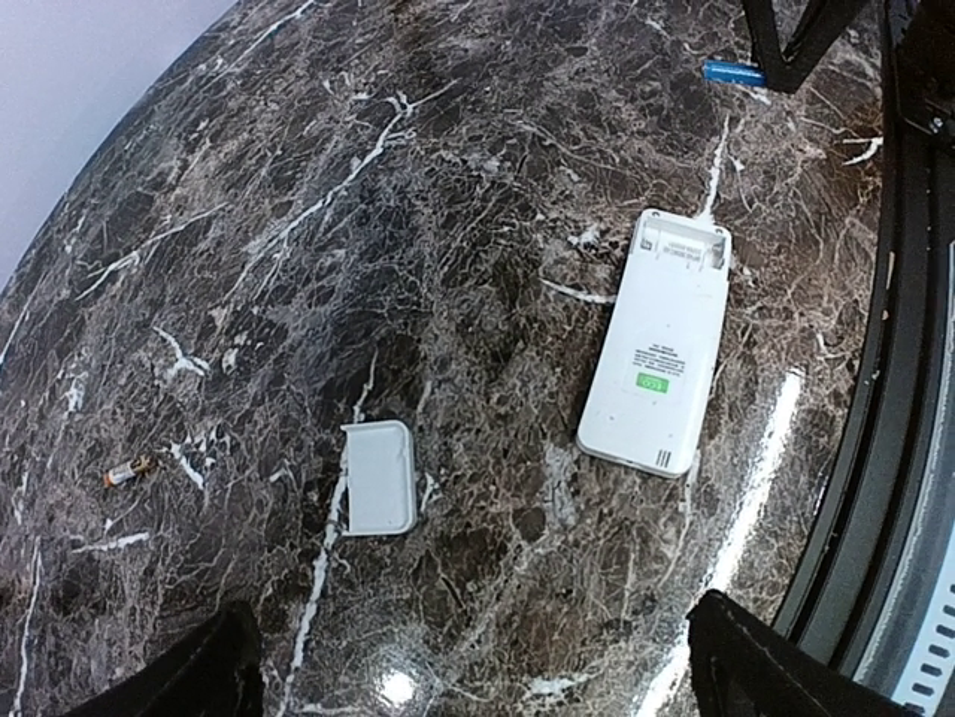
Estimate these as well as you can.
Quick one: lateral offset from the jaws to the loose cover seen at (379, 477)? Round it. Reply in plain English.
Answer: Centering the tool tip on the loose cover seen at (379, 477) calls for a sideways translation of 2 inches to the left.
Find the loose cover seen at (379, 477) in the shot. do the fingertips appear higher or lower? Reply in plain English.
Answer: In the shot, the fingertips appear lower than the loose cover seen at (379, 477).
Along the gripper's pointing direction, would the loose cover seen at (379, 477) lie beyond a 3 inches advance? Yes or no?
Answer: Yes
